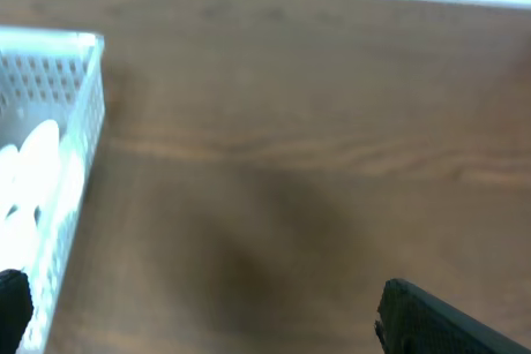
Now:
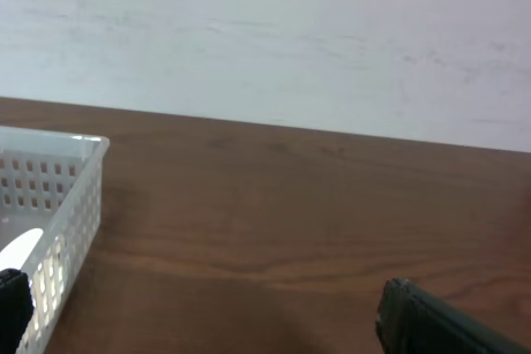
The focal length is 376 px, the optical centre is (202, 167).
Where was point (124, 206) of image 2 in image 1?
[124, 92]
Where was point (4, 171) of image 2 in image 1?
[8, 68]
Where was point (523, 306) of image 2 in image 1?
[464, 174]
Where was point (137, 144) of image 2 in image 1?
[131, 18]
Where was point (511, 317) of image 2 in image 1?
[451, 184]
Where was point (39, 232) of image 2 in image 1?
[53, 124]
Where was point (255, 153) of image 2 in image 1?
[250, 24]
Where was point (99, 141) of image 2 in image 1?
[94, 44]
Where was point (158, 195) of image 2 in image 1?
[155, 78]
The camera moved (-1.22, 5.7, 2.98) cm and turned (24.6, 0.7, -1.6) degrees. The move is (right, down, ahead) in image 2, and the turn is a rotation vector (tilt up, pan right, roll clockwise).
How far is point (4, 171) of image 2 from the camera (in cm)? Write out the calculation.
In image 1: (8, 68)
Lens distortion: small
Corrected for the turn = (8, 68) rotated by (-24.6, -0.7, 1.6) degrees = (7, 227)
Shift in y = 227 − 171 = 56 px
Pixels from centre = 227 − 167 = 60 px
Depth = (focal length × move down − pixels from centre × move ahead) / shift = (376 × 5.7 − 60 × 2.98) / 56 = (2143.2 − 178.8) / 56 = 1964.4 / 56 = 35.1 cm
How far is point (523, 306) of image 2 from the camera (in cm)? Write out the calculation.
In image 1: (464, 174)
Lens distortion: small
Corrected for the turn = (464, 174) rotated by (-24.6, -0.7, 1.6) degrees = (484, 355)
Shift in y = 355 − 306 = 49 px
Pixels from centre = 355 − 167 = 188 px
Depth = (focal length × move down − pixels from centre × move ahead) / shift = (376 × 5.7 − 188 × 2.98) / 49 = (2143.2 − 560.24) / 49 = 1582.96 / 49 = 32.3 cm
